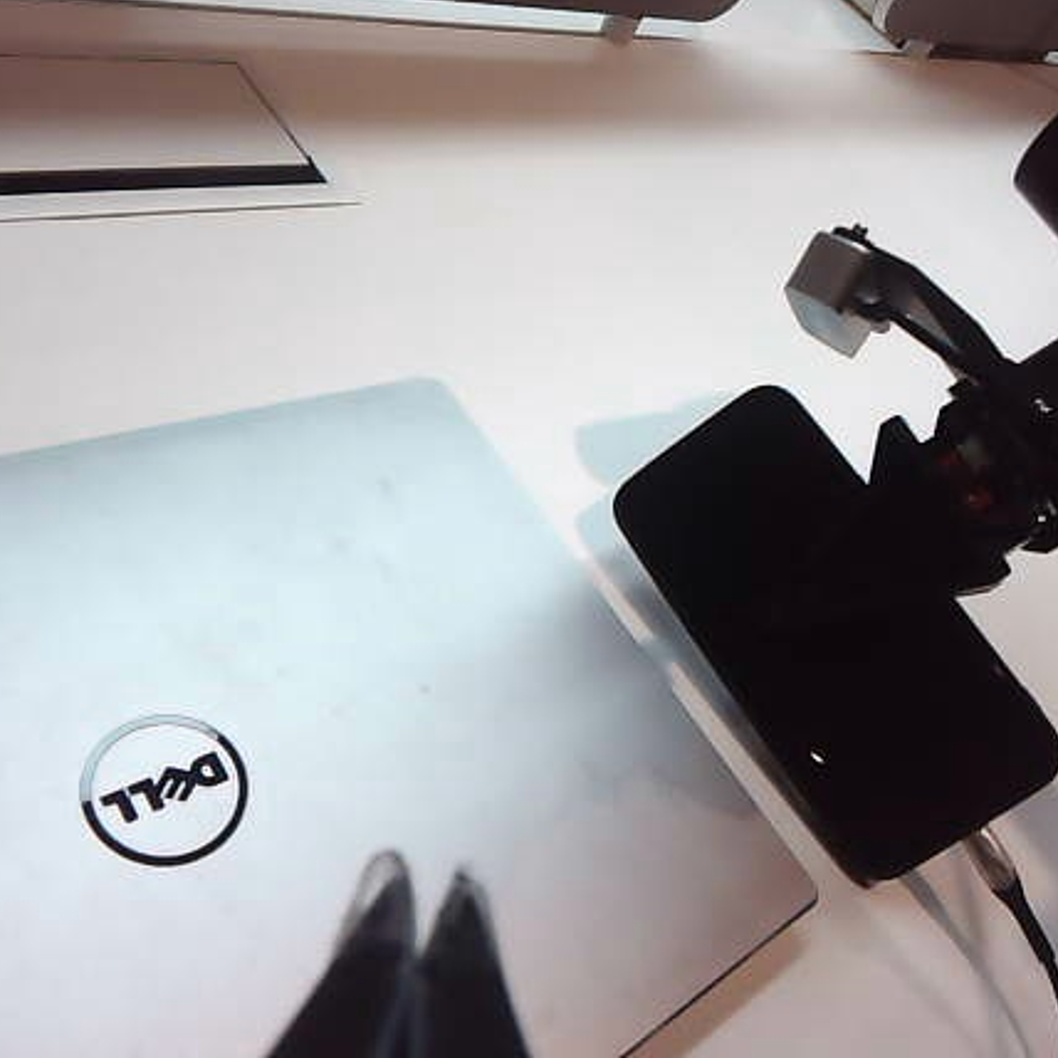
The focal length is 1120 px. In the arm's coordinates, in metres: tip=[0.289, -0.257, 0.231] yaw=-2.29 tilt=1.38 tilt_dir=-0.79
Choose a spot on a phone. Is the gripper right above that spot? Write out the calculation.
Phone: pixel (836, 626)
Spot straight below the gripper: below the picture
Offset right in the picture ≈ 0.173 m
Offset up in the picture ≈ 0.212 m
Picture right, in the arm's axes = (cos(yaw), sin(yaw)) = (cos(-2.29), sin(-2.29)) = (-0.659, -0.752)
Picture up, in the arm's axes = (-sin(yaw), cos(yaw)) = (0.752, -0.659)
Move = offset right · picture right + offset up · picture up = 0.173 · (-0.659, -0.752) + 0.212 · (0.752, -0.659) = (0.045, -0.270) m
Goal = tip + move = (0.289, -0.257) + (0.045, -0.270) = (0.334, -0.527) m
Distance to move = √(0.045² + (-0.270)²) = 0.274 m
Lined up (within 0.02 m)? 0.274 ≥ 0.02, so no
